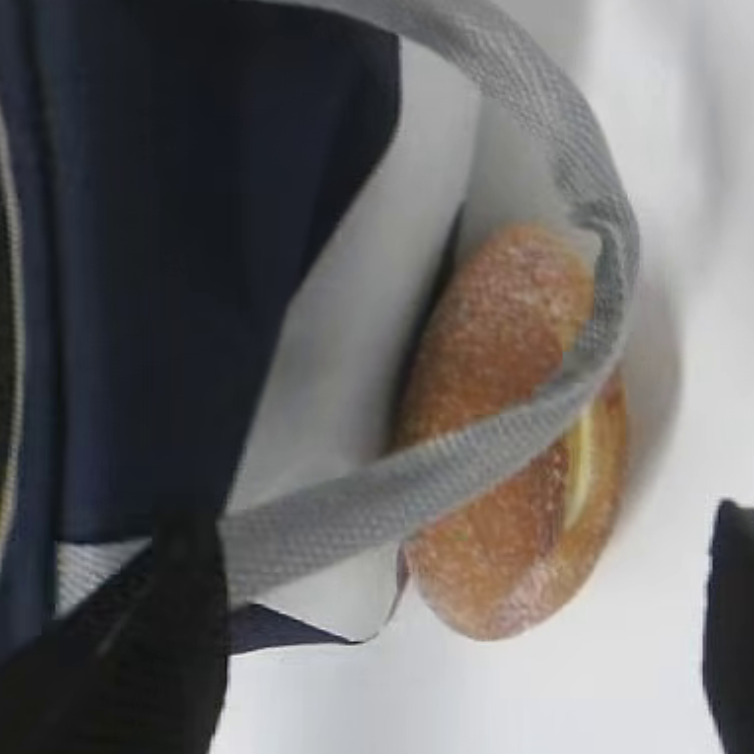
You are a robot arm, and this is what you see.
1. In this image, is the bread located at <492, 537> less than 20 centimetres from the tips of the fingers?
Yep
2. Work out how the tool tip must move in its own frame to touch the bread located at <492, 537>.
Right 0.9 centimetres / down 6.4 centimetres / forward 10.5 centimetres
